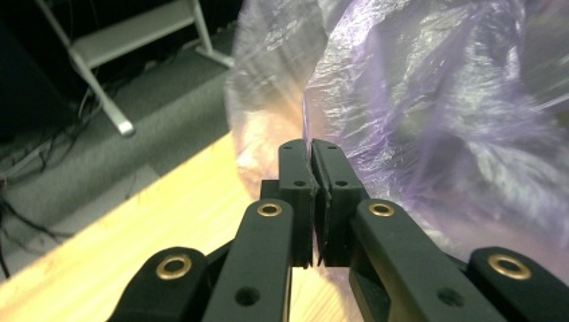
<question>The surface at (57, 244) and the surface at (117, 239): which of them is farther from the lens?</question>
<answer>The surface at (57, 244).</answer>
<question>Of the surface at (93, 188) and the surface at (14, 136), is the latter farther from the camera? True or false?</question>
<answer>True.</answer>
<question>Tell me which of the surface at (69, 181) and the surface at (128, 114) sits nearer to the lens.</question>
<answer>The surface at (69, 181).</answer>
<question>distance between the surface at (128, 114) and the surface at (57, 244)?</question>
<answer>0.80 meters.</answer>
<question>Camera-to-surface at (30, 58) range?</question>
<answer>1.18 meters.</answer>
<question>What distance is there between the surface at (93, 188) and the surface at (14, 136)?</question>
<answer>0.74 meters.</answer>
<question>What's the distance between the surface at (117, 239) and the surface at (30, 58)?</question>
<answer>1.29 meters.</answer>
